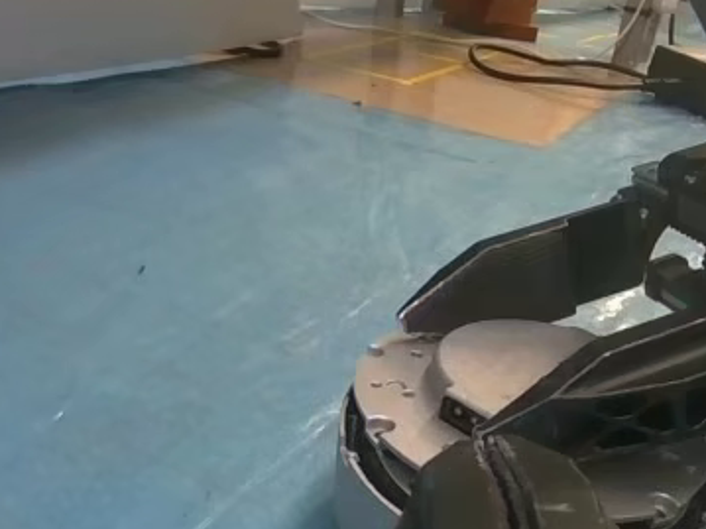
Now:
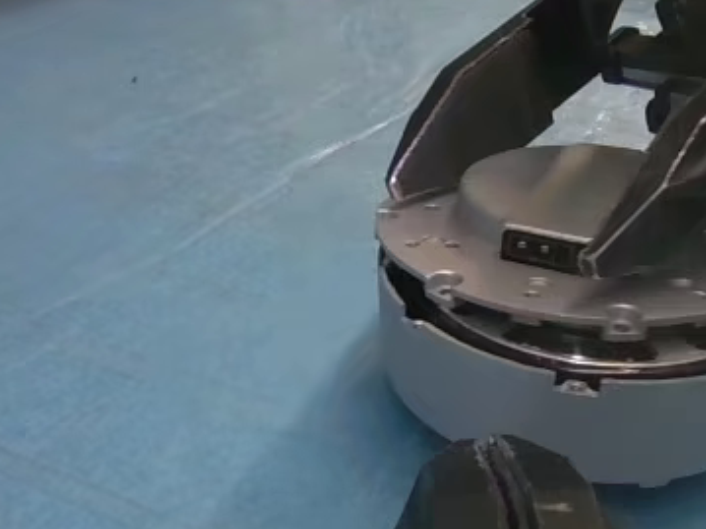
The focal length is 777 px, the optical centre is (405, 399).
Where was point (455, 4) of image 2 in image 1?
[489, 188]
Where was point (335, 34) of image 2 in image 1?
[364, 219]
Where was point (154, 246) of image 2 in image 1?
out of view
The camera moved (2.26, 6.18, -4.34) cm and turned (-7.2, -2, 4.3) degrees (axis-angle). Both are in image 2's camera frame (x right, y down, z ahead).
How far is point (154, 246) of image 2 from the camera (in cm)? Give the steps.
Match in image 1: out of view, so can't triangulate
Depth by eye ≈ 23.9 cm
